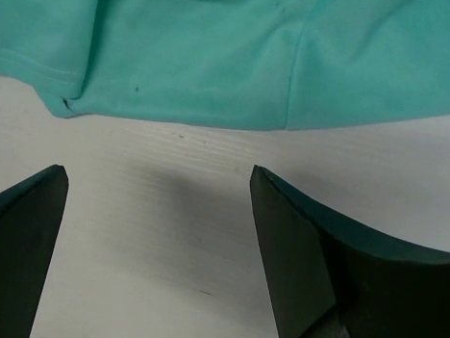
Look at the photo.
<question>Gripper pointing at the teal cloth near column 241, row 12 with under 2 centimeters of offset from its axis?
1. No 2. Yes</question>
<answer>1</answer>
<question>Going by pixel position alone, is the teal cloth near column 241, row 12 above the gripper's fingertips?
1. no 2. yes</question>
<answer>2</answer>
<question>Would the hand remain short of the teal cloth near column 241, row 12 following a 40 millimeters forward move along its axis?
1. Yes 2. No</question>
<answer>1</answer>
